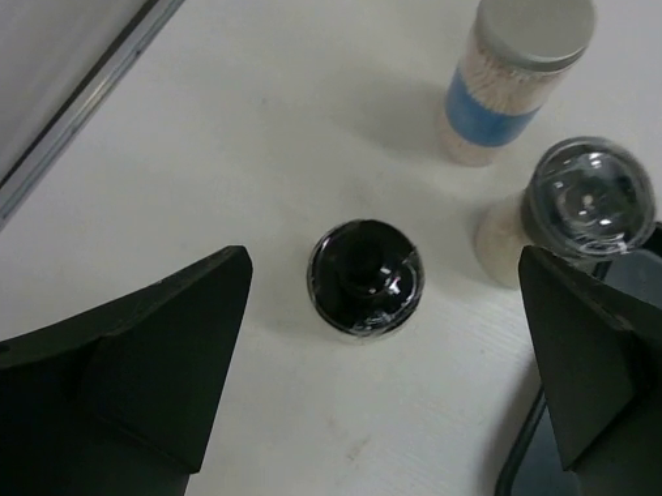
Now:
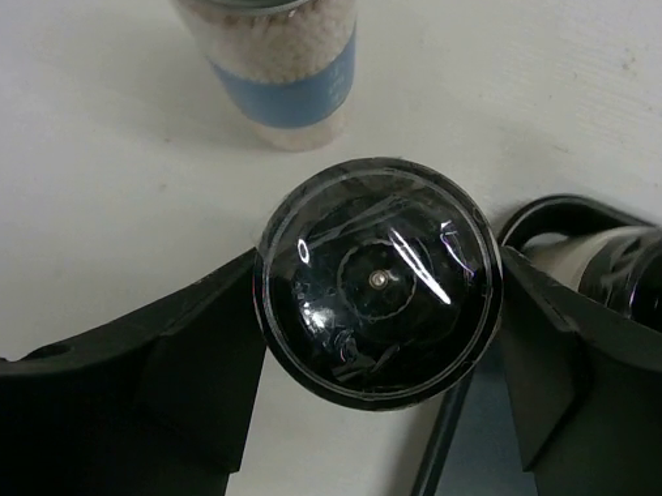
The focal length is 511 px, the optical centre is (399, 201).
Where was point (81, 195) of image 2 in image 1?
[325, 172]
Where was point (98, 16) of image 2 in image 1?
[348, 60]
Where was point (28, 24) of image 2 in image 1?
[304, 59]
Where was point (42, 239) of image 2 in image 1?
[297, 197]
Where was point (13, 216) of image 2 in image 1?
[280, 179]
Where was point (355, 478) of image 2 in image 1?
[487, 395]
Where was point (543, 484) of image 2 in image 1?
on the gripper
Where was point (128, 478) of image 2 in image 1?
on the gripper
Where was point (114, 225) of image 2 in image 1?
[344, 195]
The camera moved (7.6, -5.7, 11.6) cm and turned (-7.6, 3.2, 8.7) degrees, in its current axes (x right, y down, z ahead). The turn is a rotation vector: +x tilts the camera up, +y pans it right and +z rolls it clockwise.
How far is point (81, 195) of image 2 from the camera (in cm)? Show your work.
Same point in image 1: (325, 172)
Lens distortion: small
Corrected for the turn = (325, 172) rotated by (7.6, -3.2, -8.7) degrees = (285, 117)
Disparity in x = 285 - 81 = 204 px
Pixels from centre = 285 - 399 = -114 px
Depth = (focal length * move right - pixels from centre * move ahead) / disparity = (511 * 7.6 - (-114) * 11.6) / 204 = (3883.6 - (-1322.4)) / 204 = 5206 / 204 = 25.5 cm
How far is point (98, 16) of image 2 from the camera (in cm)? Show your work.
Same point in image 1: (348, 60)
Lens distortion: small
Corrected for the turn = (348, 60) rotated by (7.6, -3.2, -8.7) degrees = (289, -5)
Disparity in x = 289 - 98 = 191 px
Pixels from centre = 289 - 399 = -110 px
Depth = (focal length * move right - pixels from centre * move ahead) / disparity = (511 * 7.6 - (-110) * 11.6) / 191 = (3883.6 - (-1276)) / 191 = 5159.6 / 191 = 27.0 cm
